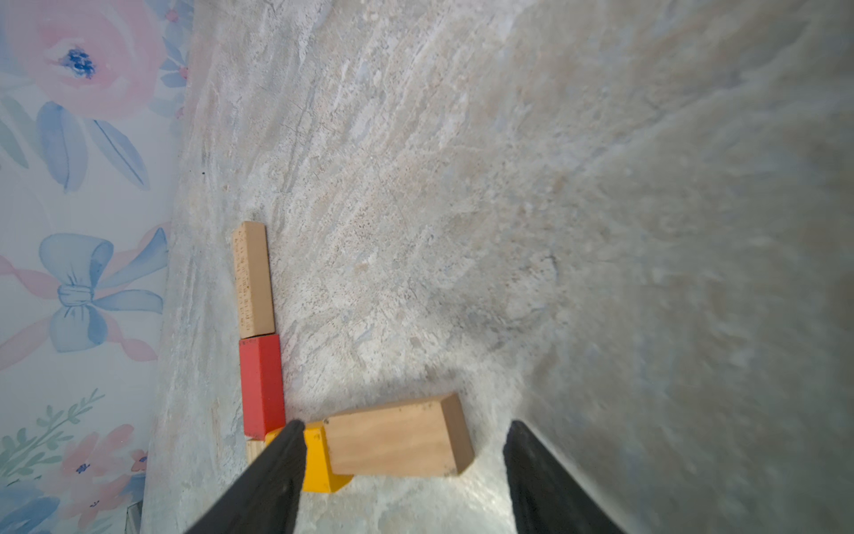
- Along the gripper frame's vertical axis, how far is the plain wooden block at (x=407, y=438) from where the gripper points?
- It's 0.9 inches down in the gripper's frame.
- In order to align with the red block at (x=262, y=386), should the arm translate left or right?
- For the red block at (x=262, y=386), it's left.
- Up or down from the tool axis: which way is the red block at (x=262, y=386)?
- Move the gripper down.
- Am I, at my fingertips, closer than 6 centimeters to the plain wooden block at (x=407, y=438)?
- yes
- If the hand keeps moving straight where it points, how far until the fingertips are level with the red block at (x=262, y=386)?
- Roughly 2.9 inches.
